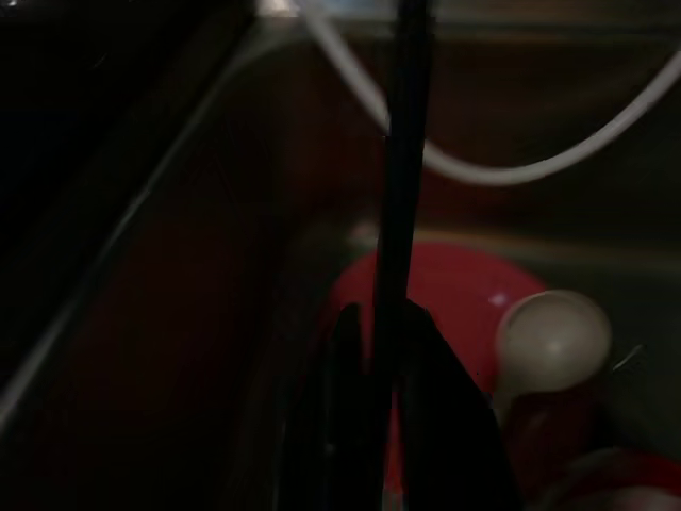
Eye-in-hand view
Of the spot at pixel (366, 93) and the spot at pixel (155, 240), the more distant from the viewpoint is the spot at pixel (366, 93).
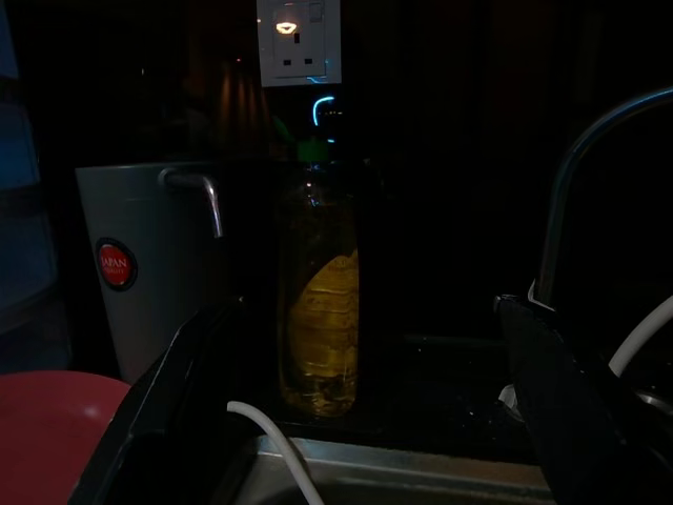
Of the spot at pixel (345, 471) and the spot at pixel (183, 181), the more distant from the viewpoint is the spot at pixel (345, 471).
